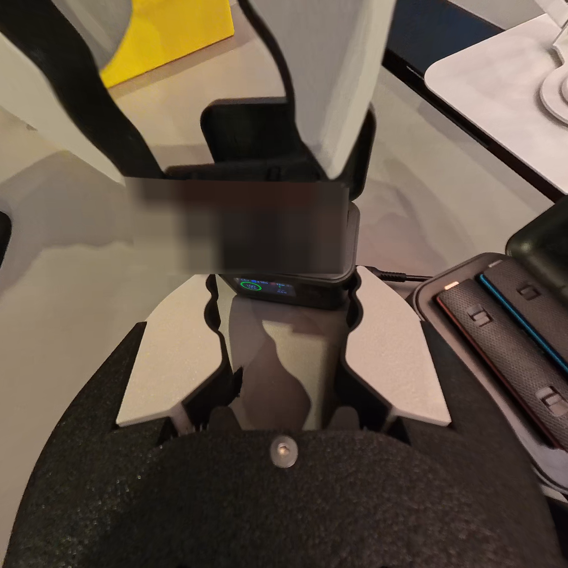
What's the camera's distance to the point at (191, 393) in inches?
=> about 2.5 in
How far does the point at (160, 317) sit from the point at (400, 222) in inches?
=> about 6.3 in
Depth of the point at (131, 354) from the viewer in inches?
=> about 3.0 in
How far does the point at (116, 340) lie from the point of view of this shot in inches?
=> about 6.5 in
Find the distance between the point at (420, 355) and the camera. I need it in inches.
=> about 3.0 in
